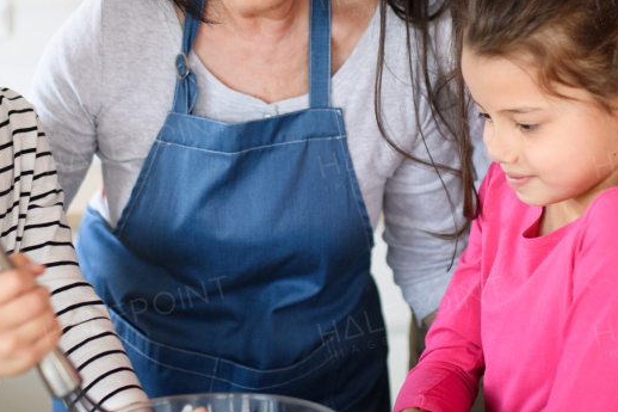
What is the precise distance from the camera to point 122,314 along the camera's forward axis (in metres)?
1.42

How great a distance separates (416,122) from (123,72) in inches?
14.5

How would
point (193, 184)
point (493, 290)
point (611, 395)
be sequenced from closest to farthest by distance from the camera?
point (611, 395)
point (493, 290)
point (193, 184)

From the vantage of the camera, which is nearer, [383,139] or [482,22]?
[482,22]

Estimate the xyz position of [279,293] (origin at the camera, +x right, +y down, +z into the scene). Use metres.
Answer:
(-0.04, 0.10, 1.39)

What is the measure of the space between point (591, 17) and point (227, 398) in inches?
18.2

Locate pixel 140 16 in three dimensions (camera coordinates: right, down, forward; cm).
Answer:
(-21, -24, 139)

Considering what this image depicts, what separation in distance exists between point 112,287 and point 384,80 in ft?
1.41

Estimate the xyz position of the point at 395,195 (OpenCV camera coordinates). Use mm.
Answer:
(112, -15, 1459)

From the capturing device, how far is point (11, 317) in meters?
0.74

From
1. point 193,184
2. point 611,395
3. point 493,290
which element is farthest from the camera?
point 193,184

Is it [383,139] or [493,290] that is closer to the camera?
[493,290]

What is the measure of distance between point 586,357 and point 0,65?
6.74 feet

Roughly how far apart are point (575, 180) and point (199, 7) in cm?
57

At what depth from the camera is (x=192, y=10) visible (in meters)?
1.39

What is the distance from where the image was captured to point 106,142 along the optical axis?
1406 mm

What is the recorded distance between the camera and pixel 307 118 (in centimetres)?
137

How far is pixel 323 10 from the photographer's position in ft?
4.54

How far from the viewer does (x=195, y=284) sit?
140 cm

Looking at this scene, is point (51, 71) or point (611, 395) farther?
point (51, 71)

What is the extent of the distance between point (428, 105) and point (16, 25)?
159 cm

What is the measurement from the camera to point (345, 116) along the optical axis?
1.38 meters

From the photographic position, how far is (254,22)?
4.60 feet
